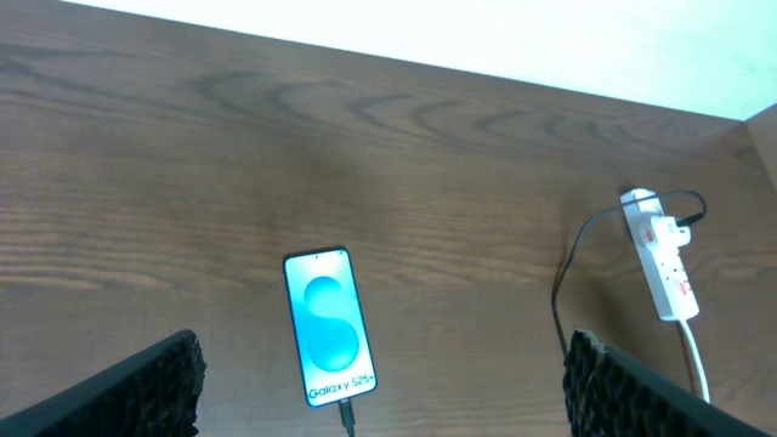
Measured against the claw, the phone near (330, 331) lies left.
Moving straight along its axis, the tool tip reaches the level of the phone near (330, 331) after 26 cm.
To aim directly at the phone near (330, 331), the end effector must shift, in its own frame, down.
